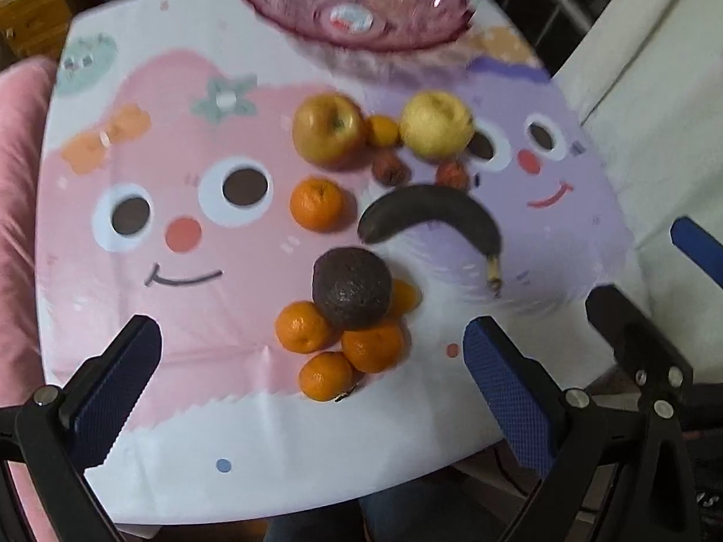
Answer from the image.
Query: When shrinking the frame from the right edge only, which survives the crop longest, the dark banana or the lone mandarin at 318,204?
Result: the lone mandarin
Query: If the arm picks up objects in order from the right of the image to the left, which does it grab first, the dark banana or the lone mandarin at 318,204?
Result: the dark banana
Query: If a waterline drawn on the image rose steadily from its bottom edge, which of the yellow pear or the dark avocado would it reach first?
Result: the dark avocado
